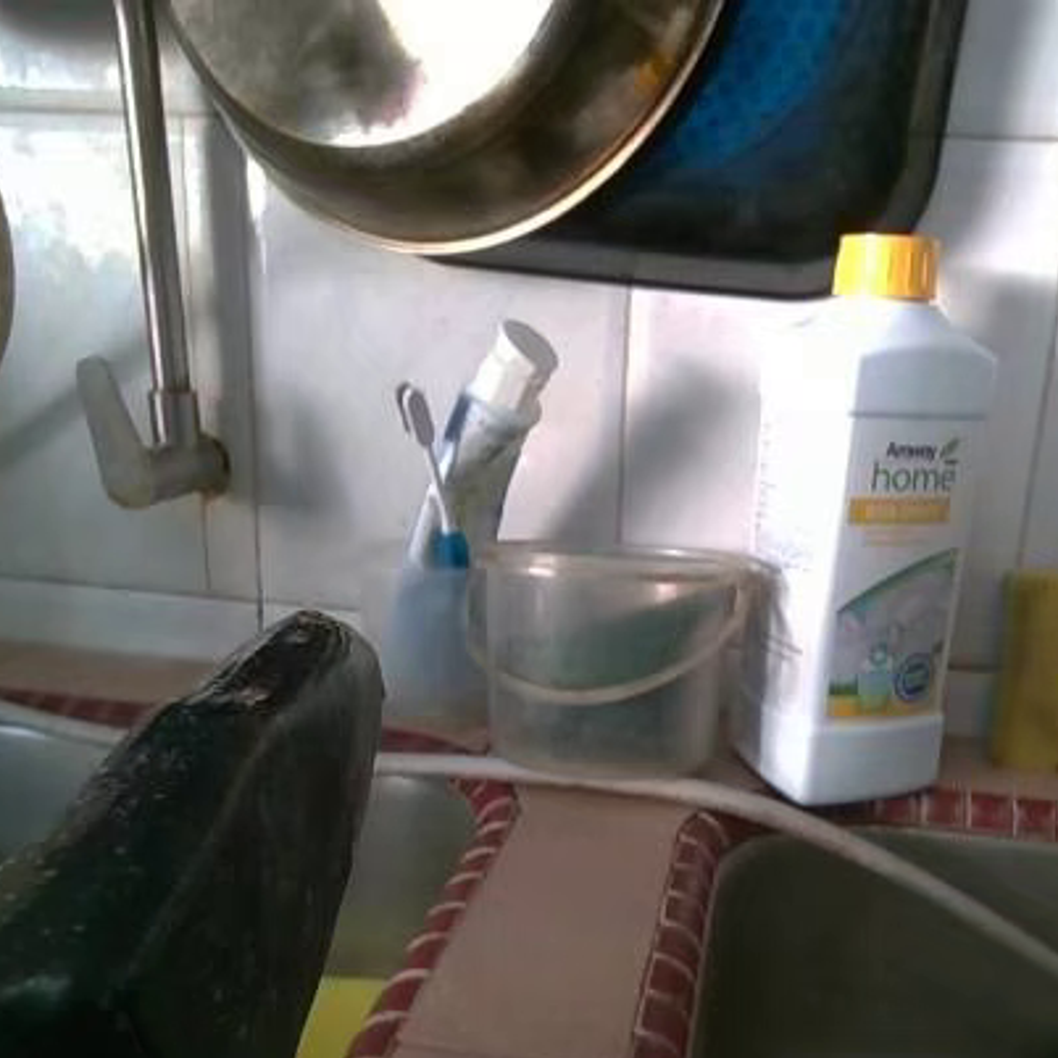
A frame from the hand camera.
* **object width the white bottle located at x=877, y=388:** 8cm
